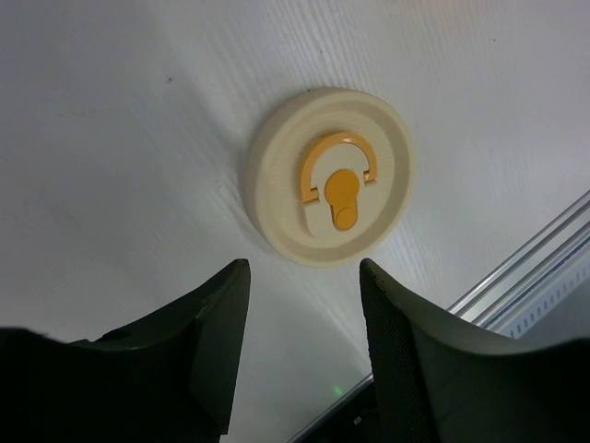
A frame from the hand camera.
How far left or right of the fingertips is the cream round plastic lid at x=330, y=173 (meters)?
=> Roughly 0.017 meters to the right for the cream round plastic lid at x=330, y=173.
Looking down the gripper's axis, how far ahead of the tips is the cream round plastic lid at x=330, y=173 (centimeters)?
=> I'd say 8.4 centimeters.
